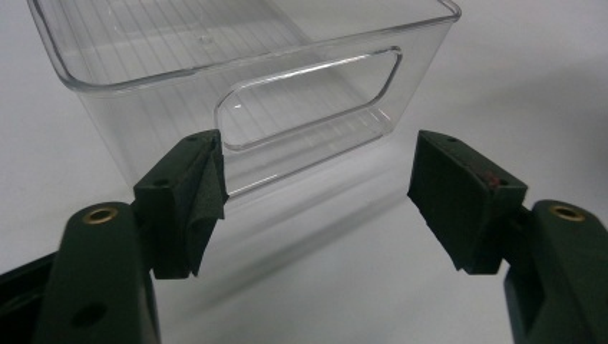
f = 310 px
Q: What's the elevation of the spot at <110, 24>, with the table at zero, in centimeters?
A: Approximately 0.0 centimetres
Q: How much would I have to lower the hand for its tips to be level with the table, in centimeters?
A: Approximately 5.5 centimetres
